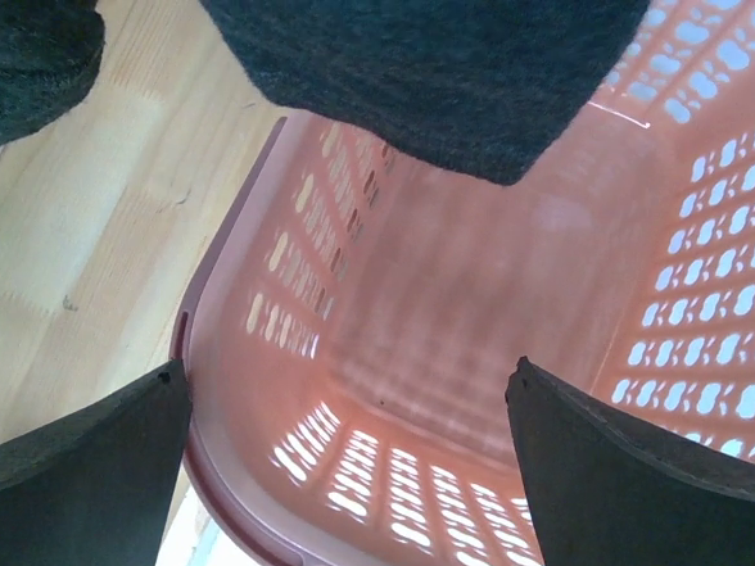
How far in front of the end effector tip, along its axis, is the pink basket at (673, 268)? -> That'd be 4.9 inches.
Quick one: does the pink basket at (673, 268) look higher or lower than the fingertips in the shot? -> In the shot, the pink basket at (673, 268) appears higher than the fingertips.
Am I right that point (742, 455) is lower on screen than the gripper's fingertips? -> Yes.
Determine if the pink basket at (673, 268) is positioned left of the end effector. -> No
